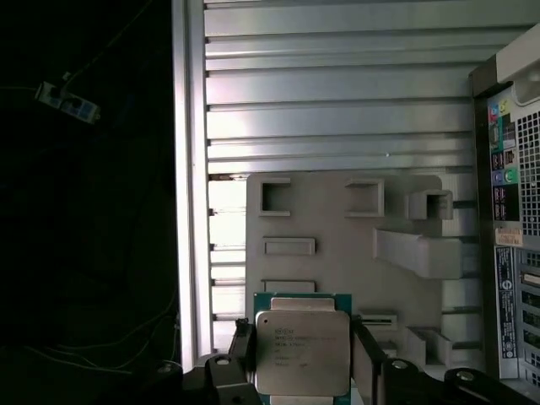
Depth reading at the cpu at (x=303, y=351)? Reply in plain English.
Roughly 147 mm from the viewpoint.
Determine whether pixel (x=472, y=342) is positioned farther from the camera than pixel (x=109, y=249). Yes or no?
no
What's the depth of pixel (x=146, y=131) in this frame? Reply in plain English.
1199 mm, roughly.
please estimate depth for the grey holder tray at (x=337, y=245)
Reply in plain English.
370 mm or so.
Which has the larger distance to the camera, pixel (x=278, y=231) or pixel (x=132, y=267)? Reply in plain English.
It's pixel (x=132, y=267).
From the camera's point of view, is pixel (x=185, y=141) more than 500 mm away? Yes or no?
no
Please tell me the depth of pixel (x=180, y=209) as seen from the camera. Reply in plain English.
381 mm.
